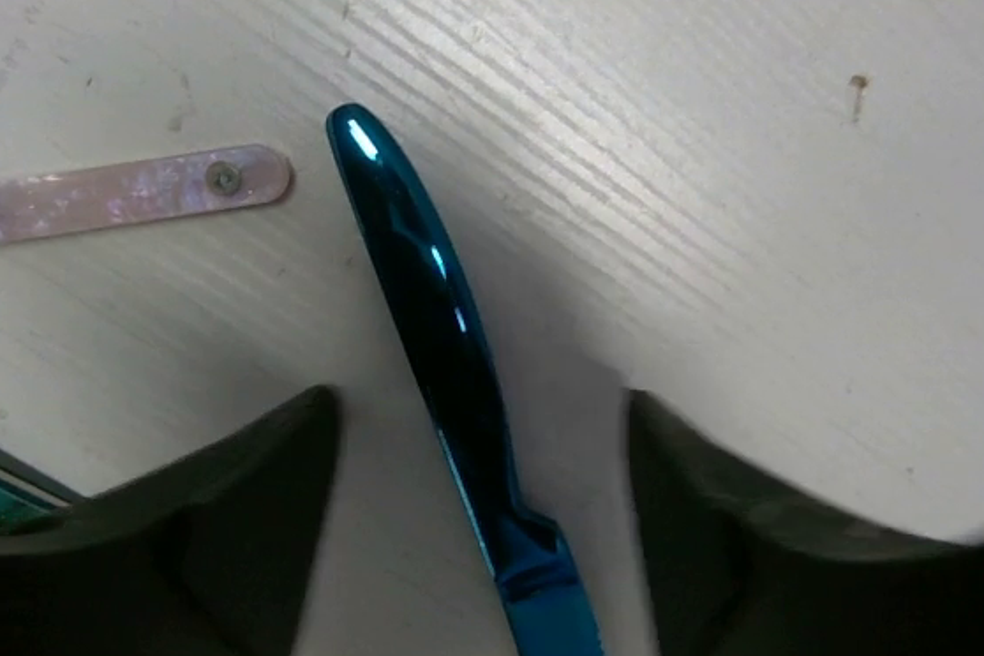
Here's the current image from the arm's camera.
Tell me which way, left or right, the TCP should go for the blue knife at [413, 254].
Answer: That's left.
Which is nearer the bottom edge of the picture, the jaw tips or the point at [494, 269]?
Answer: The jaw tips are nearer the bottom of the picture than the point at [494, 269].
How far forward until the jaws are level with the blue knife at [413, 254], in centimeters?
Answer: Something like 1.7cm.
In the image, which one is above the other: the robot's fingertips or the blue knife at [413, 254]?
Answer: In the image, the blue knife at [413, 254] is above the robot's fingertips.
